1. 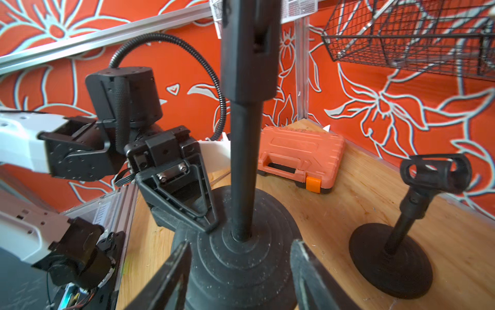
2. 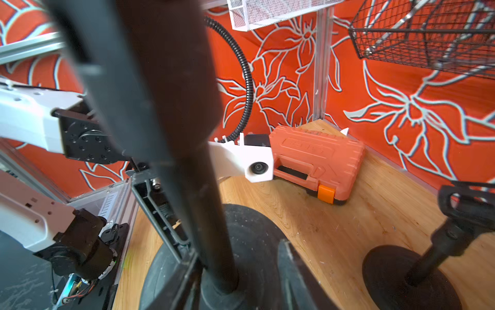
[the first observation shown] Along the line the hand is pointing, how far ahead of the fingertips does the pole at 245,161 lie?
1.5cm
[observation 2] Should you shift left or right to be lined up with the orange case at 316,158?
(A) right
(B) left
A
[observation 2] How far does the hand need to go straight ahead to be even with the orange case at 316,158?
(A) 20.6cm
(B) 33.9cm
B
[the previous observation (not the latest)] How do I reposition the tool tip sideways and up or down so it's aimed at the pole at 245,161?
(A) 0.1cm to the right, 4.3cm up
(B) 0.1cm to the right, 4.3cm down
A
